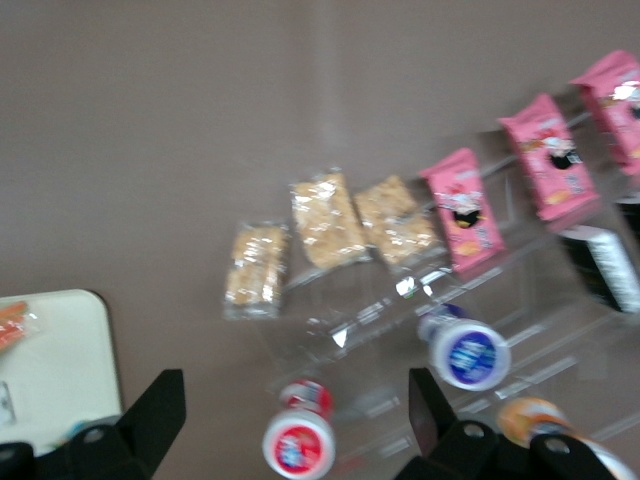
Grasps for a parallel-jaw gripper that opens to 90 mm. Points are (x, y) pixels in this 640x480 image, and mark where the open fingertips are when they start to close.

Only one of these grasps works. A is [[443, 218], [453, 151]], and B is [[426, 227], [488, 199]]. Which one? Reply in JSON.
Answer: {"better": "B", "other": "finger_hits_object"}

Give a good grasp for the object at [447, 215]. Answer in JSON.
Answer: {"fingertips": [[426, 221], [487, 201]]}

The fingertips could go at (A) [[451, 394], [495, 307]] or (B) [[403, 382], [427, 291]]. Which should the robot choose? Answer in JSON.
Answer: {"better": "A", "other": "slips"}

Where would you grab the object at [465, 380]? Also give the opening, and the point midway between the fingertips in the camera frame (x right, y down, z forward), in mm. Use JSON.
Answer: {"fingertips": [[428, 374], [494, 316]], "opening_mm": 78, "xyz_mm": [122, 94, 342]}

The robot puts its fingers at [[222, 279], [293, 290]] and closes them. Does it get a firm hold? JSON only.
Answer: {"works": true}

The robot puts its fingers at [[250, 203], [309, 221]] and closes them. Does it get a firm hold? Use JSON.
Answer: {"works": false, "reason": "misses"}

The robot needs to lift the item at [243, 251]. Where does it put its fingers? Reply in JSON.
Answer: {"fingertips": [[226, 265], [292, 271]]}

